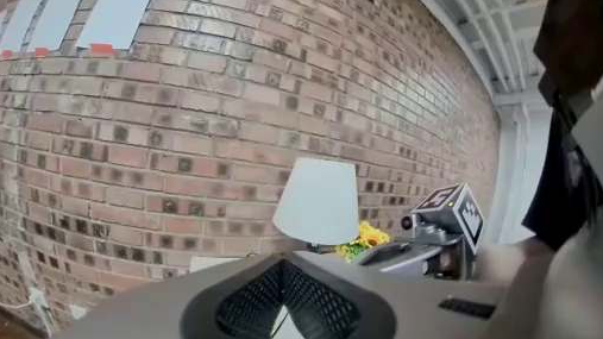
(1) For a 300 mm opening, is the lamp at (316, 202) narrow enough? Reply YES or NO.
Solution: YES.
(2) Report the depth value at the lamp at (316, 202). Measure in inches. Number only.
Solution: 14.0
